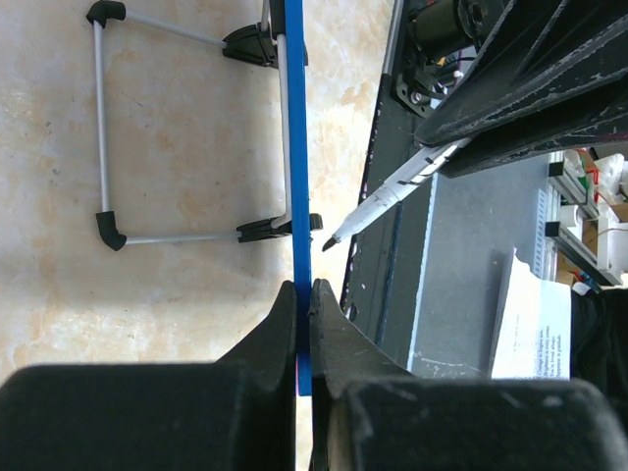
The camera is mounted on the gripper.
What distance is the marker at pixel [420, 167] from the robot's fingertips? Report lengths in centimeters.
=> 6.2 centimeters
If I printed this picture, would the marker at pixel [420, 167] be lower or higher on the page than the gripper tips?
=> higher
